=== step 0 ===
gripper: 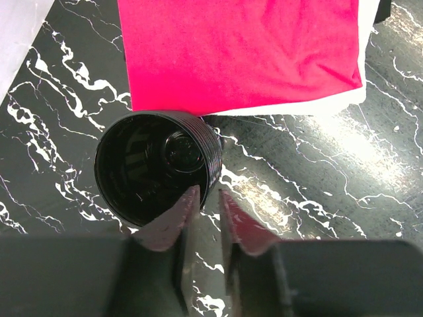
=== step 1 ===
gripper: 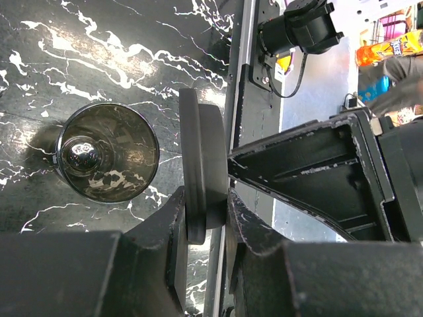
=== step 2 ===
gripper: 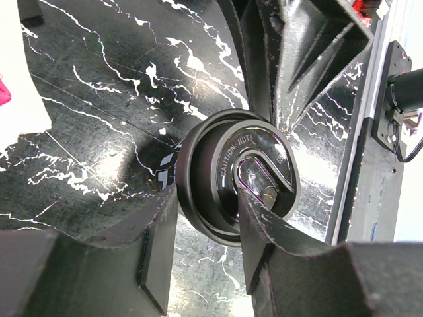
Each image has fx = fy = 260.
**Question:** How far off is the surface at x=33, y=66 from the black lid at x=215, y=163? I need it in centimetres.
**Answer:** 16.3

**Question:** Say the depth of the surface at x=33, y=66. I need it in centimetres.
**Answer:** 19.3

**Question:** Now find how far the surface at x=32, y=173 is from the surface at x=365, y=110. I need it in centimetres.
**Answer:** 45.6

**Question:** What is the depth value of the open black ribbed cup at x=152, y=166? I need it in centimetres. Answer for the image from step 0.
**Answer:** 24.3

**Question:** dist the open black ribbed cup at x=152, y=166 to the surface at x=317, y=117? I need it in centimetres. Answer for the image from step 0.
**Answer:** 19.1

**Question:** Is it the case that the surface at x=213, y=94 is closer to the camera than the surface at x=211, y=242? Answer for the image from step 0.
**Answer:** yep

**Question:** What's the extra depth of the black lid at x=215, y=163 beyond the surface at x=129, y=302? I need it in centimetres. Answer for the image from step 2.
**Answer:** 7.3

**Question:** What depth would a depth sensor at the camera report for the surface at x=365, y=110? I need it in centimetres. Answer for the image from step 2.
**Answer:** 41.8

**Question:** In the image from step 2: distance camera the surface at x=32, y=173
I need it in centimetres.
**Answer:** 18.8

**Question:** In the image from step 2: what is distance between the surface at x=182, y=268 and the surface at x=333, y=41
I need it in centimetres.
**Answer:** 21.6

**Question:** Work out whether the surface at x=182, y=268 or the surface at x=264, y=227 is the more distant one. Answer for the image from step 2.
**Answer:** surface at x=182, y=268

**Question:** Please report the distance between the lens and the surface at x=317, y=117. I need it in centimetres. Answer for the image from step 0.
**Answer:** 29.3

